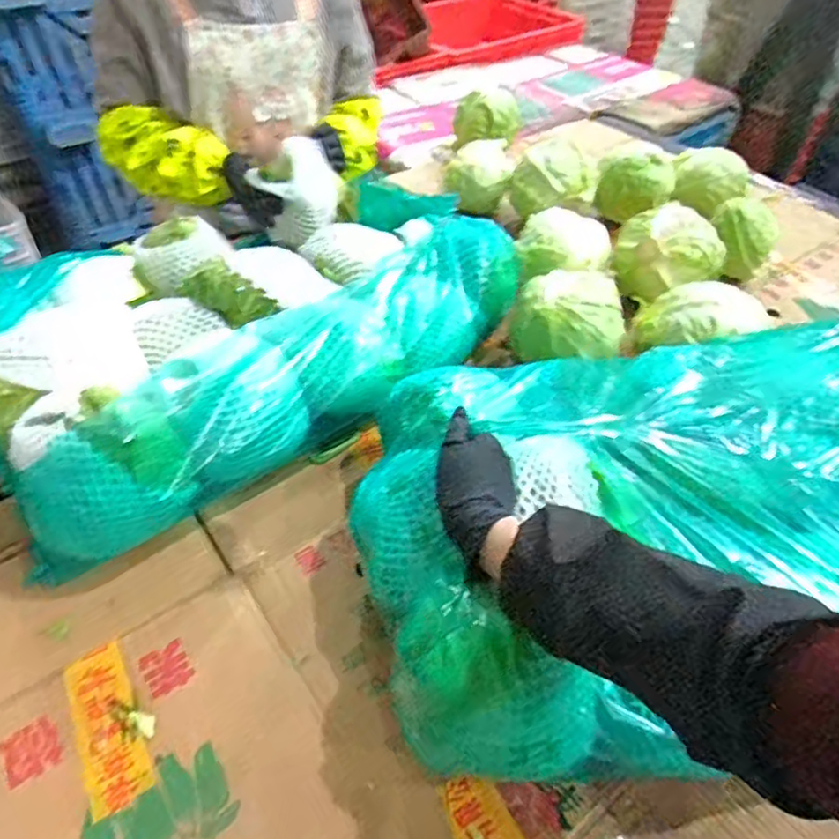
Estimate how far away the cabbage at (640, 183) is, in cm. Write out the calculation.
Edge pixels: (624, 145), (624, 222)
Real span ~ 14.5 cm
Span in the image = 222 - 145 = 77 px
Focal length ~ 630 px
Depth = focal length * real span / span in the image = 630 * 14.5 / 77 = 118.6 cm
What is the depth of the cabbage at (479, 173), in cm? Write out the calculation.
Edge pixels: (479, 139), (479, 215)
Real span ~ 14.3 cm
Span in the image = 215 - 139 = 76 px
Depth = focal length * real span / span in the image = 630 * 14.3 / 76 = 118.5 cm
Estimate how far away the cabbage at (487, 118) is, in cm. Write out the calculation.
Edge pixels: (453, 118), (522, 118)
Real span ~ 14.7 cm
Span in the image = 522 - 453 = 69 px
Depth = focal length * real span / span in the image = 630 * 14.7 / 69 = 134.2 cm
